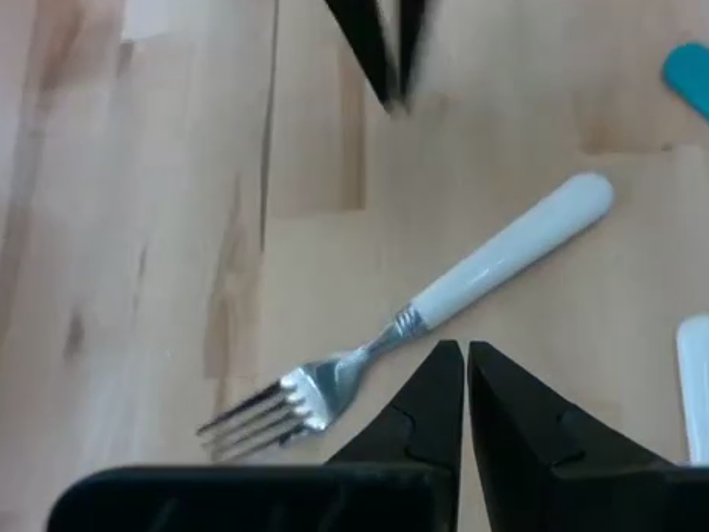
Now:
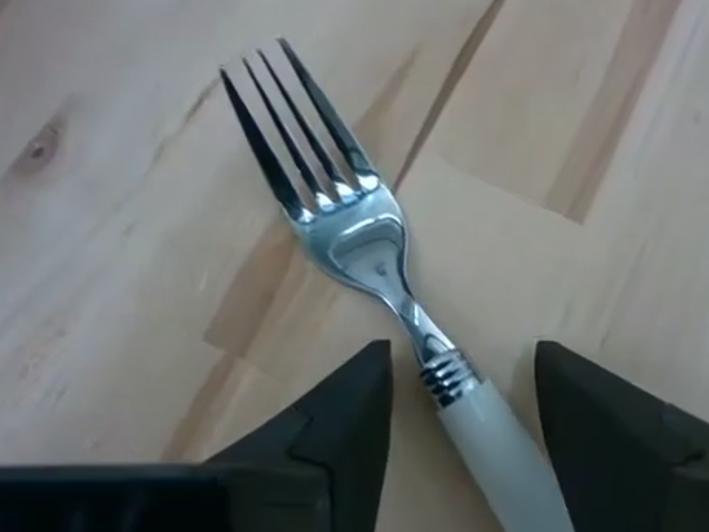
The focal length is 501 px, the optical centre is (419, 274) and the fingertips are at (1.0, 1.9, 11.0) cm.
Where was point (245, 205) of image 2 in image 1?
[191, 313]
